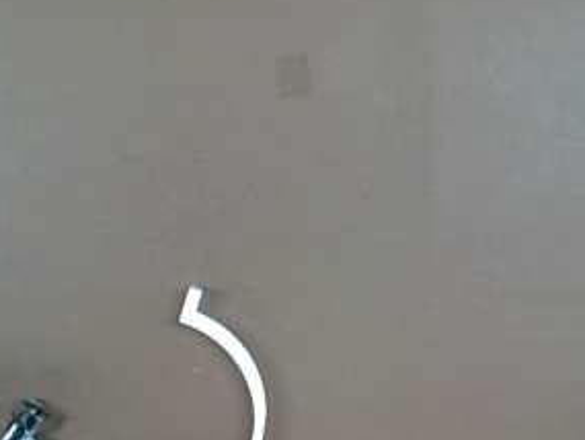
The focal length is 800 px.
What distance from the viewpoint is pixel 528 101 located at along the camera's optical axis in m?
0.58

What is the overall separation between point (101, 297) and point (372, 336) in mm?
201

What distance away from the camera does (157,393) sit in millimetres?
585

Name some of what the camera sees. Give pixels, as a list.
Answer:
- white half ring (259, 412)

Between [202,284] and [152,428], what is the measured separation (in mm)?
115

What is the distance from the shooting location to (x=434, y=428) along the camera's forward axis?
584mm

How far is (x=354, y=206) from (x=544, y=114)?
0.15 metres

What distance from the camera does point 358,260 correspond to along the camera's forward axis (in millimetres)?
582

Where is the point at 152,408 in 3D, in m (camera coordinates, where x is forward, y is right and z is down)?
(0.585, -0.104, 0.140)

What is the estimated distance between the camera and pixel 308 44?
0.58m

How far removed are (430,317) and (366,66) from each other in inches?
7.31

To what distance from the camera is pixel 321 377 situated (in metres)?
0.58

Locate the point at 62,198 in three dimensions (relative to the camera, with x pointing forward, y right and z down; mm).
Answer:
(583, -165, -14)

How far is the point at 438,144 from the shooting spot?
1.907 feet

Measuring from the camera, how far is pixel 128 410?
0.58 metres
